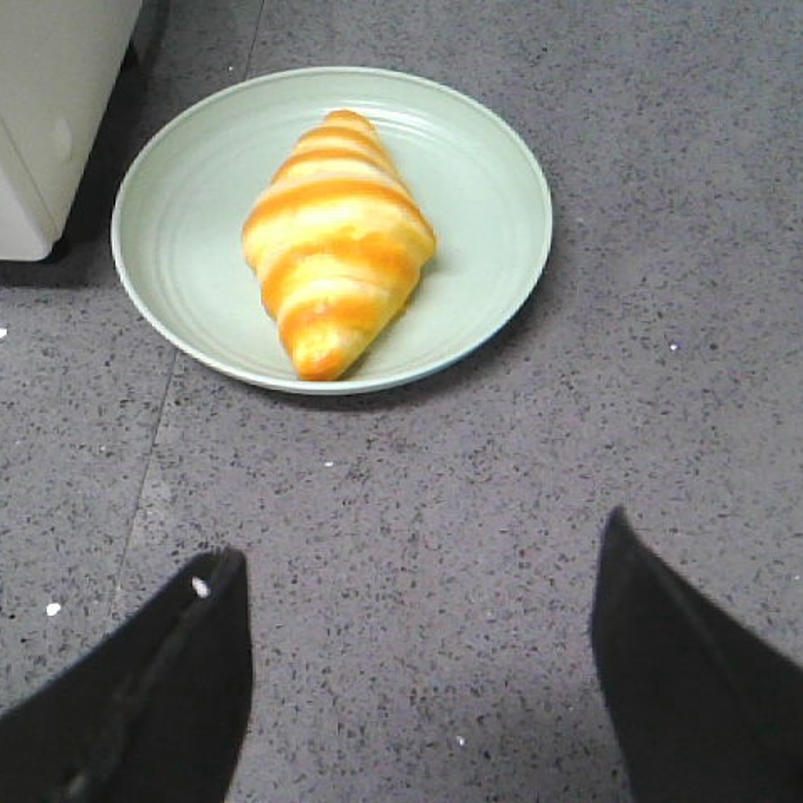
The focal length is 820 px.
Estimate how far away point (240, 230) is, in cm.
39.6
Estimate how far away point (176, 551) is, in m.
0.312
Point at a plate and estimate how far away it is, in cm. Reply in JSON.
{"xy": [193, 184], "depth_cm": 40.1}
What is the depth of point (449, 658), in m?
0.290
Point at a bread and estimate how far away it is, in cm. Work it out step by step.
Location: (337, 235)
Endpoints: (261, 287), (412, 201)
Apparent size = √((412 - 261)² + (287 - 201)²) = 174 px
Actual size ≈ 7.3 cm
Distance from the camera = focal length · actual size / apparent size = 820 · 7.3 / 174 = 34.4 cm
